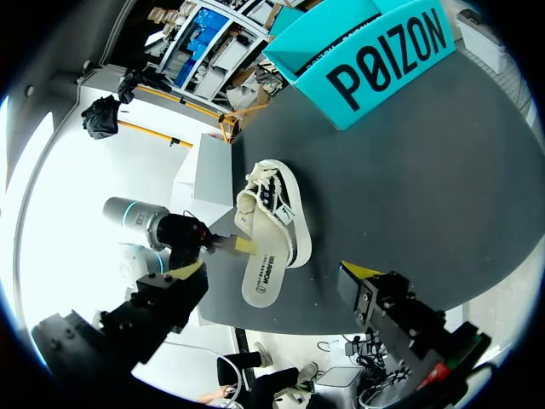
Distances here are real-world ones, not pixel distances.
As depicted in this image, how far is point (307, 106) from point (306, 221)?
0.977 feet

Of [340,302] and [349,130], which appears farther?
[349,130]

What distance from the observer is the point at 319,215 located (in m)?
0.333

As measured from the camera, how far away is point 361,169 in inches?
11.23

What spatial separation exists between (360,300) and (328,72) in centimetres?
28.6

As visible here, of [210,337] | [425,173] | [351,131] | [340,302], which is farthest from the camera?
[210,337]

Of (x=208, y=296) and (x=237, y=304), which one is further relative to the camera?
(x=208, y=296)

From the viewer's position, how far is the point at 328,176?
33.6 centimetres

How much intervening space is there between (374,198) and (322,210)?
0.339 feet

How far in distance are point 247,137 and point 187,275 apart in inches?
23.74

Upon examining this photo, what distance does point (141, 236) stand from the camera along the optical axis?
0.895 feet

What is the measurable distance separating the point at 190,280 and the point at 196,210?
1.666 ft

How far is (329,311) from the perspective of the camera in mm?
268

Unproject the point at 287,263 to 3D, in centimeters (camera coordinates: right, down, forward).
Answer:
(2.3, 10.6, 30.2)

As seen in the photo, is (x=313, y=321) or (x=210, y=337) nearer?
(x=313, y=321)

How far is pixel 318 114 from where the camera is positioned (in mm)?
384

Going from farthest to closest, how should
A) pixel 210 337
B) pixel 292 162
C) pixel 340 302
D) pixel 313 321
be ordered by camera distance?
pixel 210 337 > pixel 292 162 > pixel 313 321 > pixel 340 302

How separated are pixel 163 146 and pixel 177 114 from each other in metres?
0.460

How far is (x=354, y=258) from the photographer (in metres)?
0.263

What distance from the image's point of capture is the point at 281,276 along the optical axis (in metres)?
0.290

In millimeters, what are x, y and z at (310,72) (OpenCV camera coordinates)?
(54, -193, 209)

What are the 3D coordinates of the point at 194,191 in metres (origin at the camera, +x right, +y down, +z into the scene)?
(-0.234, -0.035, 0.494)

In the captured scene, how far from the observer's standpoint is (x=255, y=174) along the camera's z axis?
37.4cm
